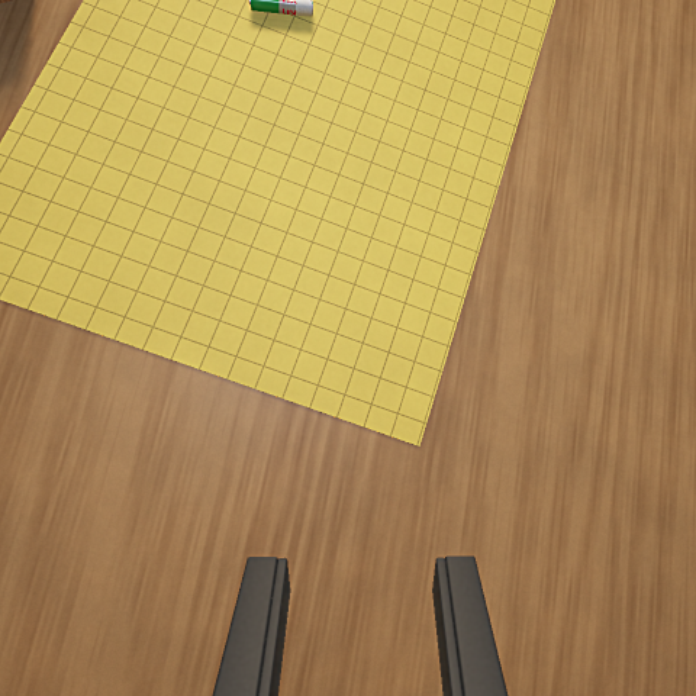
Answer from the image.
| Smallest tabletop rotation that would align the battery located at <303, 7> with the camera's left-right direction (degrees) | 0° |
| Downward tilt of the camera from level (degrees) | 76° |
